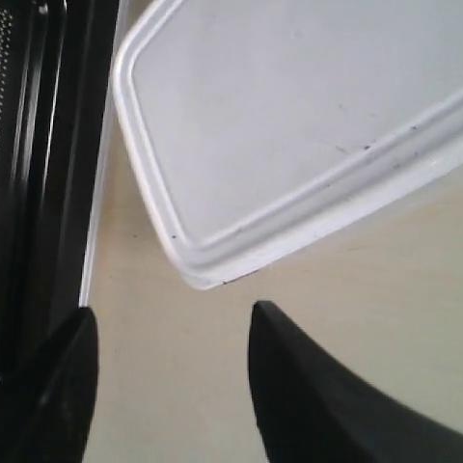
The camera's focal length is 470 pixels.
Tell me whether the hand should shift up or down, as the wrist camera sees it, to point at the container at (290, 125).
Up

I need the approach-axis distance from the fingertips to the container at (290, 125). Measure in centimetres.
7.5 centimeters

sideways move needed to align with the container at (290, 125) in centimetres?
Right by 4.3 centimeters

